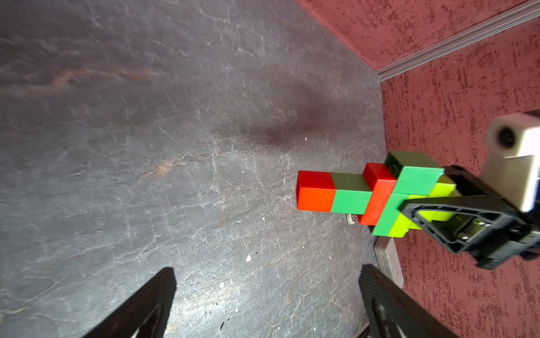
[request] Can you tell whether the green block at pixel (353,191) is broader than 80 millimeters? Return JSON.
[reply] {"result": false}
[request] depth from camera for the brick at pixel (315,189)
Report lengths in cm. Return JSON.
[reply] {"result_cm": 20.4}
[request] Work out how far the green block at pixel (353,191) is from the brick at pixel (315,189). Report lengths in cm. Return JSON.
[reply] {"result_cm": 4.0}
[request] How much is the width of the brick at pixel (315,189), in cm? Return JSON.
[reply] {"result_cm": 4.2}
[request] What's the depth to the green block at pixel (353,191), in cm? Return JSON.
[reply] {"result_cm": 20.3}
